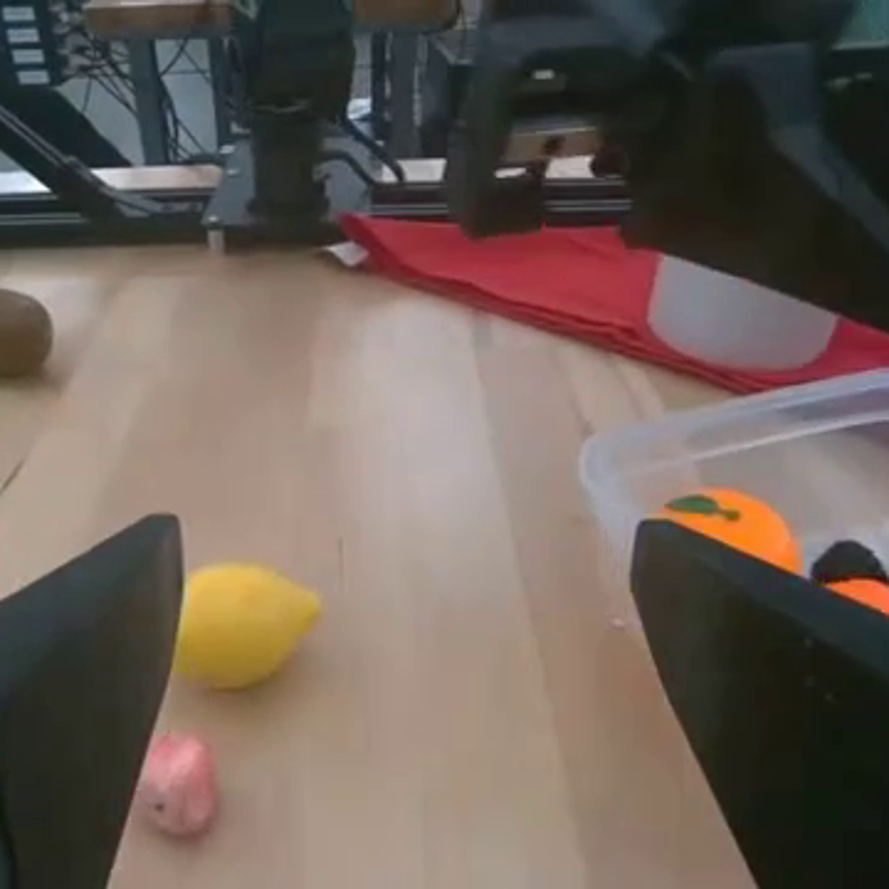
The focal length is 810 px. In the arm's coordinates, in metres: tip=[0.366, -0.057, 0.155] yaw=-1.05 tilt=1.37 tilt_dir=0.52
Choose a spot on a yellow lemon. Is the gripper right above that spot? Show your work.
Yellow lemon: pixel (248, 613)
Spot straight below the gripper: below the picture
Gap right in the picture ~ -0.040 m
Gap up in the picture ~ 0.119 m
Picture right, in the arm's axes = (cos(yaw), sin(yaw)) = (cos(-1.05), sin(-1.05)) = (0.498, -0.867)
Picture up, in the arm's axes = (-sin(yaw), cos(yaw)) = (0.867, 0.498)
Move = gap right * picture right + gap up * picture up = -0.040 * (0.498, -0.867) + 0.119 * (0.867, 0.498) = (0.083, 0.094) m
Goal = tip + move = (0.366, -0.057) + (0.083, 0.094) = (0.449, 0.037) m
Distance to move = sqrt(0.083**2 + 0.094**2) = 0.125 m
Lined up (within 0.02 m)? 0.125 >= 0.02, so no
